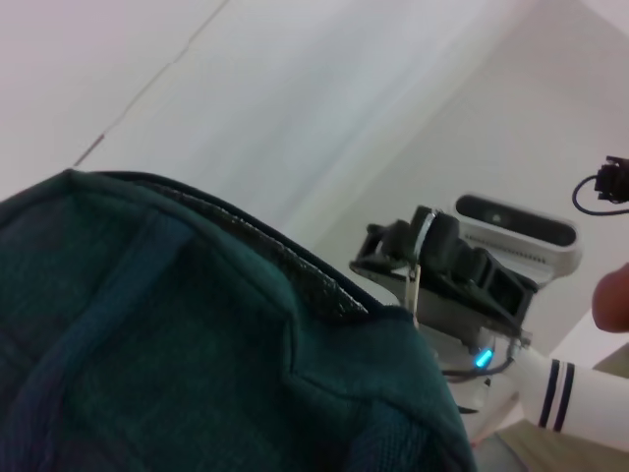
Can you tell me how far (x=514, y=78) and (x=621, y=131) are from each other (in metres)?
0.301

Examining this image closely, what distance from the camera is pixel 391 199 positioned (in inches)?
60.63

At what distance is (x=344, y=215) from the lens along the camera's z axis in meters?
1.528

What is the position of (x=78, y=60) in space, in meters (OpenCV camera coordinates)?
(-0.191, -0.148, 0.502)

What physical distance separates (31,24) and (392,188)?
1178 millimetres

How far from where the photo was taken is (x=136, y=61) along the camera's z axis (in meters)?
0.555

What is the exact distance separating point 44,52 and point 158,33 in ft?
0.376

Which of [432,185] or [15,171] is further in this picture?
[432,185]

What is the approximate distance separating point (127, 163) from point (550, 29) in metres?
1.287

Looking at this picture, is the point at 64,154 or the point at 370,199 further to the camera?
the point at 370,199

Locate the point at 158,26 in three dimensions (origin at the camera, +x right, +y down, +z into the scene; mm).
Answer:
(-135, -191, 545)

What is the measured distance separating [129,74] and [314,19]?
27.4 cm

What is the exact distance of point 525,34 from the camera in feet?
5.071

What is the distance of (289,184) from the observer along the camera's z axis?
3.557 feet

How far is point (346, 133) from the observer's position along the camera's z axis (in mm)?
1117

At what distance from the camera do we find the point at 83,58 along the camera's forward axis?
1.655ft

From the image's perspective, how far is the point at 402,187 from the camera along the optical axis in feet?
5.070

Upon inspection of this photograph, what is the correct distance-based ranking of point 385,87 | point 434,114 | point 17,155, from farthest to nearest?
point 434,114 > point 385,87 > point 17,155

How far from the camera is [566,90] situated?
1.544 m

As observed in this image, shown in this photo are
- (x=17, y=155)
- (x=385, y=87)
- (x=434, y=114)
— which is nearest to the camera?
(x=17, y=155)

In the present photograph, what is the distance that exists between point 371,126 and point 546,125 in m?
0.603

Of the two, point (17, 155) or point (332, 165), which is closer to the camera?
point (17, 155)

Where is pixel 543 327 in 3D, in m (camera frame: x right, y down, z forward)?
(0.602, 0.231, 1.548)
